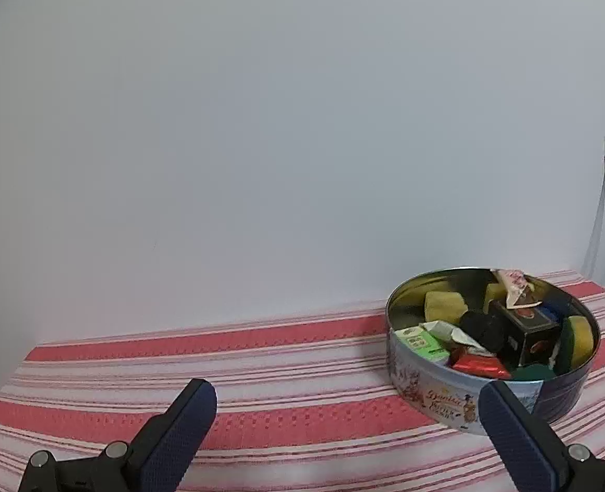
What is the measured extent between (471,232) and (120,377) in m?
0.61

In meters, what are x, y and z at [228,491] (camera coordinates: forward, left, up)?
(0.213, 0.073, -0.208)

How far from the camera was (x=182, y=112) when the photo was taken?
0.43m

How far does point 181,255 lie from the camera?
0.50 metres

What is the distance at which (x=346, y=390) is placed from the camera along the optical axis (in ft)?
1.07

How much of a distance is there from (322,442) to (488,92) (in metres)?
0.55

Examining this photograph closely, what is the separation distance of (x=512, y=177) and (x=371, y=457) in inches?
19.47

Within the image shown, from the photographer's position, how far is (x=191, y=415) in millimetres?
91

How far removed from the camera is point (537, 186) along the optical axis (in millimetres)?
469

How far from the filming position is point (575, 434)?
182 mm

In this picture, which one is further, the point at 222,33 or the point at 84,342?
the point at 84,342

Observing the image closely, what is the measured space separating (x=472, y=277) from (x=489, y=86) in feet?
1.06

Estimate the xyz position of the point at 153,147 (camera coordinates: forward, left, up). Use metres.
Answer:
(0.445, 0.233, 0.158)

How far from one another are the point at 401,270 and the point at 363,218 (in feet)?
0.37

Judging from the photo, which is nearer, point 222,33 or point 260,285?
point 222,33

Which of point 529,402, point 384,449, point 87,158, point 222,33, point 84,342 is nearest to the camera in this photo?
point 529,402

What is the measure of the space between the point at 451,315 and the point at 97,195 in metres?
0.58

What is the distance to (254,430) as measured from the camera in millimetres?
286

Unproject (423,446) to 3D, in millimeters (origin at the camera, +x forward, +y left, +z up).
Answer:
(232, -106, -180)

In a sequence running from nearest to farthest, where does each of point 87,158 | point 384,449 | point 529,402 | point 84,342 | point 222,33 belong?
point 529,402
point 384,449
point 222,33
point 87,158
point 84,342

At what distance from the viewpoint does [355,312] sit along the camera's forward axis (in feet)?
1.61

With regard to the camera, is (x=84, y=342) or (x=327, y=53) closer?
(x=327, y=53)

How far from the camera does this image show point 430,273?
43.4cm
